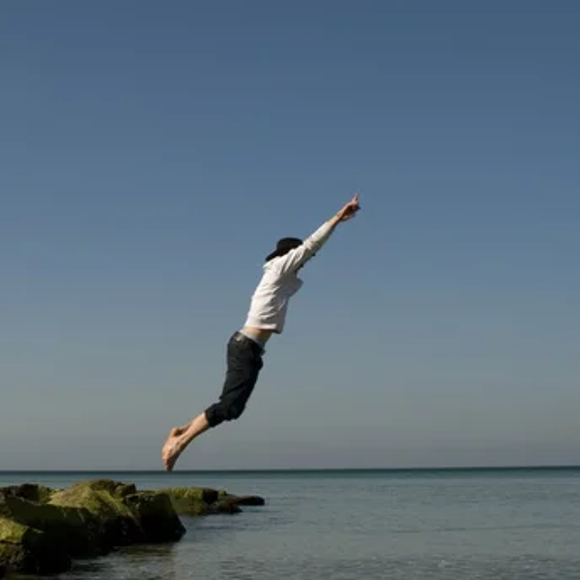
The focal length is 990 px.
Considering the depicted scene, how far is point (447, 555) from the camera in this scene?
25.1 meters

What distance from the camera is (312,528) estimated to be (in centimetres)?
3645

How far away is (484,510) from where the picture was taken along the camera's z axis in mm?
47065

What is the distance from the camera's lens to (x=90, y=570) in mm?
22579

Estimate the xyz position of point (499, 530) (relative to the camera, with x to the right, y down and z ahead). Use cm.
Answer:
(717, 823, 3324)

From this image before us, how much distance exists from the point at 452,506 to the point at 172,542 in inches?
946

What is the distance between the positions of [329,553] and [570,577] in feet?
26.0

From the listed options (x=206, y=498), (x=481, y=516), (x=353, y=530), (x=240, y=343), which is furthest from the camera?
(x=206, y=498)

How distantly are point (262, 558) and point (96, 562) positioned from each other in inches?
161

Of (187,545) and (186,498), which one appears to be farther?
(186,498)

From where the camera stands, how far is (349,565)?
23.3 metres

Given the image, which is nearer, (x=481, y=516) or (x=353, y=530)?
(x=353, y=530)

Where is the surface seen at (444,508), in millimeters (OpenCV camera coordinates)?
(7873, 11174, 49856)

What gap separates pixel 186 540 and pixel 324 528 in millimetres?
6710

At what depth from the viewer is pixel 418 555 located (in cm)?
2526

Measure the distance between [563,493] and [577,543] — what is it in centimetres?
4542

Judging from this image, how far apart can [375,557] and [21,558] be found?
873cm

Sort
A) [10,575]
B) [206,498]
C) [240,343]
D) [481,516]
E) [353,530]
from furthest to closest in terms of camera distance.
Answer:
1. [206,498]
2. [481,516]
3. [353,530]
4. [10,575]
5. [240,343]

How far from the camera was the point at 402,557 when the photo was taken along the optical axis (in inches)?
981

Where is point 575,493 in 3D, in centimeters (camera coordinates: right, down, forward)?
(2077, 1483, 7033)

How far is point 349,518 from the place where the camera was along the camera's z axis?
1684 inches

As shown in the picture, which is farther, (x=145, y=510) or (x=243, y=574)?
(x=145, y=510)

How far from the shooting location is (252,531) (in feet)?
115
